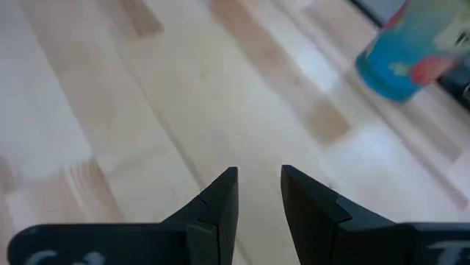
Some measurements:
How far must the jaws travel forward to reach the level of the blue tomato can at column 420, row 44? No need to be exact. 0.10 m
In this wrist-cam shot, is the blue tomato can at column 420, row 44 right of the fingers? yes
